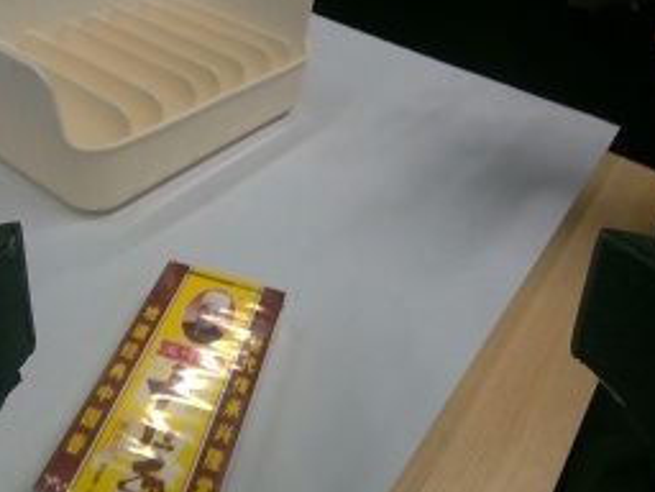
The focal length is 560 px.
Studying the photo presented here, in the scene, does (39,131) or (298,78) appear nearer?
(39,131)

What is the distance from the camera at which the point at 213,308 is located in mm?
245

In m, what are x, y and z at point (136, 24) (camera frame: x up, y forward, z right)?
(0.160, 0.381, -0.137)

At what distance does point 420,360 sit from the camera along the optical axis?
28.3cm

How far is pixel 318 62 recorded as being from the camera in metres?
0.533

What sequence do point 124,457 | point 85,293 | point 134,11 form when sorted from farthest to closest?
point 134,11 > point 85,293 > point 124,457

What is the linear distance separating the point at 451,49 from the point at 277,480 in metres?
0.608

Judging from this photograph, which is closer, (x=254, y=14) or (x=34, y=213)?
(x=34, y=213)

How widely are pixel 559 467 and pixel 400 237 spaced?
0.149 metres

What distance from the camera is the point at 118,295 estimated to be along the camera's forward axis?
0.270 m

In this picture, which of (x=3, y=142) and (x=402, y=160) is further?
(x=402, y=160)

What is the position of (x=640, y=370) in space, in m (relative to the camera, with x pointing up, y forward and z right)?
(-0.017, 0.082, 0.042)

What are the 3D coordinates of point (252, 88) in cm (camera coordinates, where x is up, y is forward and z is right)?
(10.5, 36.4, -5.1)

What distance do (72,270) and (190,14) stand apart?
0.242 m

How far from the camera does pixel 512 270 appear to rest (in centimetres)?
35.1

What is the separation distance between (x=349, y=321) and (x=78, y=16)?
11.16 inches

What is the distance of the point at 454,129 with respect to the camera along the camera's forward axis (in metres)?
0.479

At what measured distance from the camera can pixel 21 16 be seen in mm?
330

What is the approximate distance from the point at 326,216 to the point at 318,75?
0.212 m

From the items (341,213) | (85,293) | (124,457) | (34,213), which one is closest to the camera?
(124,457)

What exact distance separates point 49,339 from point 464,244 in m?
0.246

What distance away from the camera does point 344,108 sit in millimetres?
471

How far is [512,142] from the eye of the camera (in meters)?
0.482
